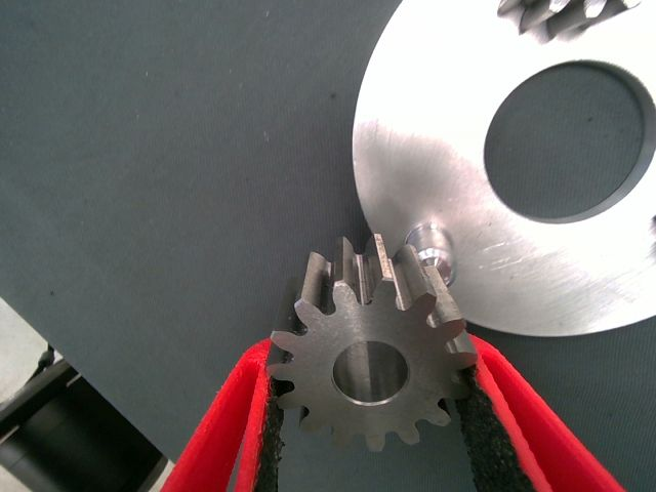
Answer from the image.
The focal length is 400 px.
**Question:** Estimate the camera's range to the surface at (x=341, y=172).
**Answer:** 145 mm

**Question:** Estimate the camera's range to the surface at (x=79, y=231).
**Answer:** 177 mm

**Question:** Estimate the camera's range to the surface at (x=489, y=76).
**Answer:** 122 mm

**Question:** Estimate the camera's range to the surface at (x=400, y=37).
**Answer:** 122 mm

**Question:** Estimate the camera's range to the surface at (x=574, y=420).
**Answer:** 164 mm

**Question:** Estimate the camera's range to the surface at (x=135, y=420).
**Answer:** 209 mm

